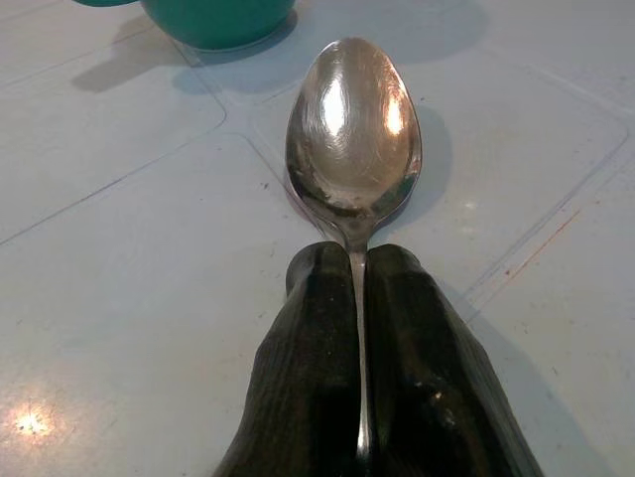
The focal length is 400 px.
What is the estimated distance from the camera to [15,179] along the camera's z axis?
14.5 cm

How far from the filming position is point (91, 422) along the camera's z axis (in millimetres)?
90

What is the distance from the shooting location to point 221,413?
0.288 ft

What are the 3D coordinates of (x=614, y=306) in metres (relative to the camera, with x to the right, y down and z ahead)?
(0.072, 0.018, 0.097)

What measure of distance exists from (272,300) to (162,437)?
3.9cm

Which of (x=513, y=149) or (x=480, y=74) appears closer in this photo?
(x=513, y=149)

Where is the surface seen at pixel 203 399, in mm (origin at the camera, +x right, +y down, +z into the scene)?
(-26, 37, 90)

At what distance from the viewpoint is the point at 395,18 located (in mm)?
195

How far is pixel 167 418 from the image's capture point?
0.290ft

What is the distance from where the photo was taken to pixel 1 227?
13.0 centimetres

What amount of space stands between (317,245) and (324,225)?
0.018 meters

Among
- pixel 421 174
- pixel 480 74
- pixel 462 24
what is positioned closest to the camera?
pixel 421 174

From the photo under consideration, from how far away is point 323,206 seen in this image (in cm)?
12.0

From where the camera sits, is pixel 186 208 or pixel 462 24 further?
pixel 462 24

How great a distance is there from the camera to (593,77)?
15.3cm

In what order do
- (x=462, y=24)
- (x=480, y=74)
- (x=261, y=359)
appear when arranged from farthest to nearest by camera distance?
(x=462, y=24) → (x=480, y=74) → (x=261, y=359)

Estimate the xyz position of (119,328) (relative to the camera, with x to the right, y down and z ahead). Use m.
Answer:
(-0.051, 0.024, 0.103)

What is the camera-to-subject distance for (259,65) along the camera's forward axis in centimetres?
18.0

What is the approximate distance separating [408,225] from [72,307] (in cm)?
9.5

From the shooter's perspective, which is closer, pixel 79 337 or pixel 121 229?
pixel 79 337

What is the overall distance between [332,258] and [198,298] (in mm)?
39

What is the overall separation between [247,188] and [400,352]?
0.270ft

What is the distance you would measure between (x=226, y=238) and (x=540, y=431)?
0.090 meters
